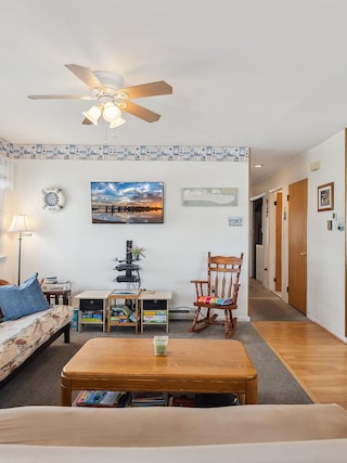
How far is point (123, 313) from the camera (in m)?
3.746
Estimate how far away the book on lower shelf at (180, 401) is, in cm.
198.4
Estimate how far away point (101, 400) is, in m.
1.956
